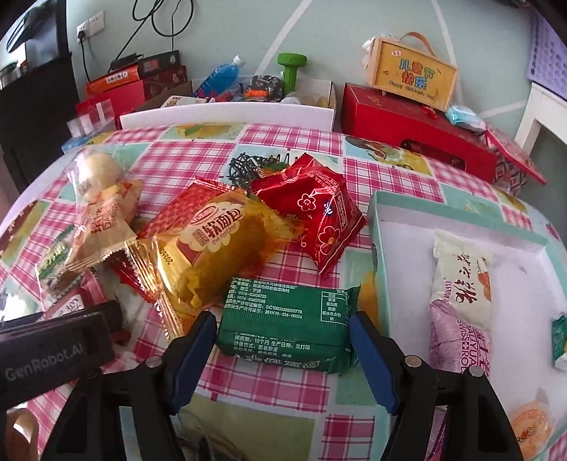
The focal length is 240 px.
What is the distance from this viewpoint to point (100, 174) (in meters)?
0.193

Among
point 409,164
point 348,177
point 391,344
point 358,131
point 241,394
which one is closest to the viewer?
point 391,344

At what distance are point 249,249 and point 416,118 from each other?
401 millimetres

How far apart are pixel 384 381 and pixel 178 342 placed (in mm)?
79

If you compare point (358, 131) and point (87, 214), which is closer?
point (87, 214)

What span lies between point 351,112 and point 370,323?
0.402 metres

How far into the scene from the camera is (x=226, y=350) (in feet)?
0.347

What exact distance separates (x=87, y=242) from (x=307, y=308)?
158 millimetres

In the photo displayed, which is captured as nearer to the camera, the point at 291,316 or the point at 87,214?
the point at 291,316

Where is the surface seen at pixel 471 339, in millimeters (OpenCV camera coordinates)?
(101, 55, 85)

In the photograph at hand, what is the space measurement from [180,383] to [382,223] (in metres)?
0.190

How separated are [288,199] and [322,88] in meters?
0.528

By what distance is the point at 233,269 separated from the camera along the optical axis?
4.95 inches

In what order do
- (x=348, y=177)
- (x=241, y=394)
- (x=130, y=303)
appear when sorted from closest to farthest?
(x=241, y=394) < (x=130, y=303) < (x=348, y=177)

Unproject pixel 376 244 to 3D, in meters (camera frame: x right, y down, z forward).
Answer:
(0.065, 0.009, 0.156)

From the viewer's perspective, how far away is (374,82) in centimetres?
42.5

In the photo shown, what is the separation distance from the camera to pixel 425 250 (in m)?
0.175

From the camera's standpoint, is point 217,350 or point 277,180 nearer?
point 217,350

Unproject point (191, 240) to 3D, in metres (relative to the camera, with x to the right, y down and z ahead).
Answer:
(-0.046, 0.005, 0.112)

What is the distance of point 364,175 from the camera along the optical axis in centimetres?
23.9

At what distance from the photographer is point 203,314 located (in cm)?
10.1

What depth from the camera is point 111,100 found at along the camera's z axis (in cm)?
42.2

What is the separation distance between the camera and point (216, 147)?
26.3cm
